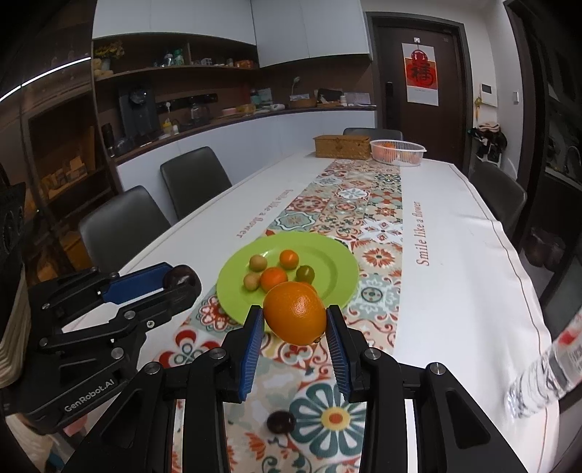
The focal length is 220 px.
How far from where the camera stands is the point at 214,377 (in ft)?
0.208

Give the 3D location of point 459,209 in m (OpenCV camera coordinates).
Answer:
(0.451, -0.112, 0.485)

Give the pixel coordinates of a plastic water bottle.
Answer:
(546, 367)

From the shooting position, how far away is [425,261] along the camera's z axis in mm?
347

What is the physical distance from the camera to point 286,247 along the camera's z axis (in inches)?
15.99

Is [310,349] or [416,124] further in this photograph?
[416,124]

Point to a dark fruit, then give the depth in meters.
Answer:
(280, 422), 0.163 meters

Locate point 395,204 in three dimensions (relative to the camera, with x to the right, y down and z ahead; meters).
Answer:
(0.259, -0.119, 0.529)

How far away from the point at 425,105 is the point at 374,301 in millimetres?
2291

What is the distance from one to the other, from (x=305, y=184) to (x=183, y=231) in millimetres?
404

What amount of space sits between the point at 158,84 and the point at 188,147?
0.711 meters

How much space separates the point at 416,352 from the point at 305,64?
7.609ft

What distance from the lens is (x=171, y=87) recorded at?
1150 mm

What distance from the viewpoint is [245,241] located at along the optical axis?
463 millimetres

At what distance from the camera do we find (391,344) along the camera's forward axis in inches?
9.30

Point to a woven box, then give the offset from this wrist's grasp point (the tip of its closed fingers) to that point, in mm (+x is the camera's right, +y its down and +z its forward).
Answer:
(342,146), offset (214, -508, 795)

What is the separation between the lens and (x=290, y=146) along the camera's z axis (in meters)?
1.958

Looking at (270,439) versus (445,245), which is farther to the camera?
(445,245)

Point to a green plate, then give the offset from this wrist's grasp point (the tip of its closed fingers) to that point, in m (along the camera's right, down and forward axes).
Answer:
(334, 254), offset (0.065, -0.030, 0.237)

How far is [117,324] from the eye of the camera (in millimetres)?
81

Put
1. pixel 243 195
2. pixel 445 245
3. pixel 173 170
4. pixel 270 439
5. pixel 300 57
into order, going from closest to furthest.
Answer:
pixel 270 439, pixel 445 245, pixel 243 195, pixel 173 170, pixel 300 57
